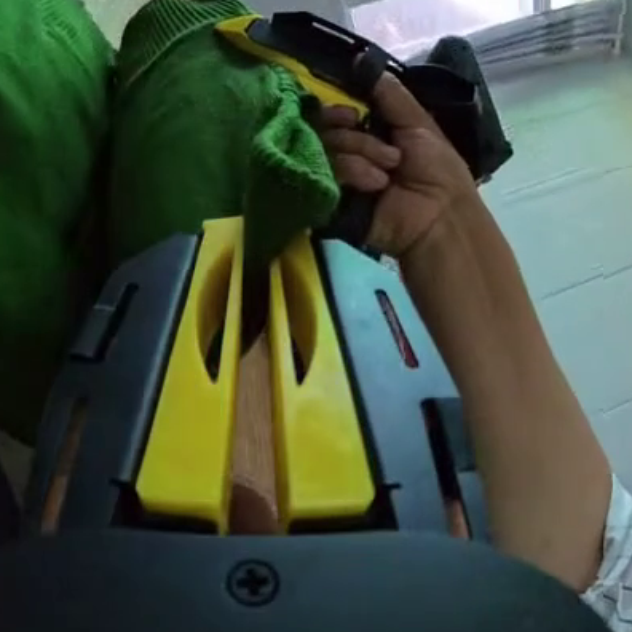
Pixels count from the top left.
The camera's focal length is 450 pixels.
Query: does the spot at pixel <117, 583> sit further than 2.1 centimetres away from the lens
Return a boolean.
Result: true
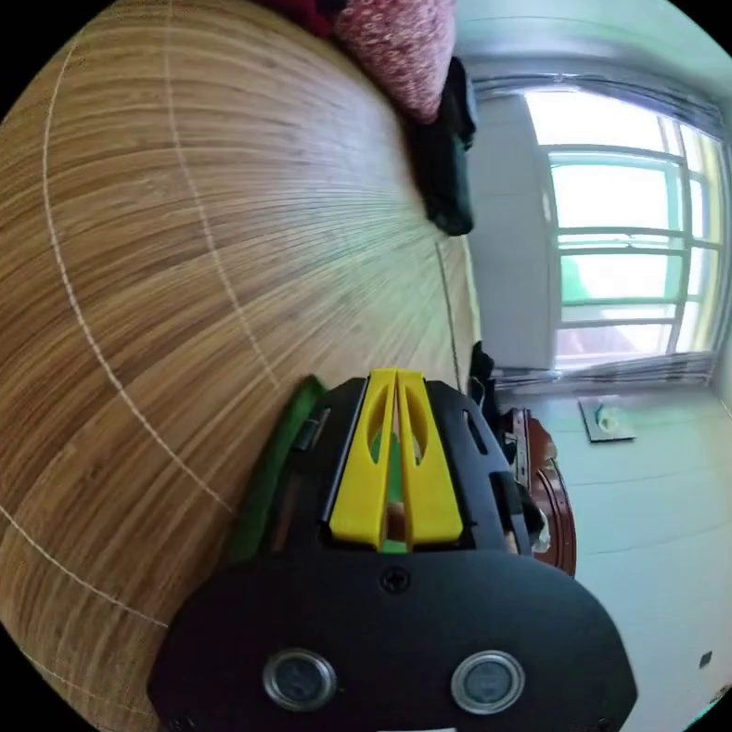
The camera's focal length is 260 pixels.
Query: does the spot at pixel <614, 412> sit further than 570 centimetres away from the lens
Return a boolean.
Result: false
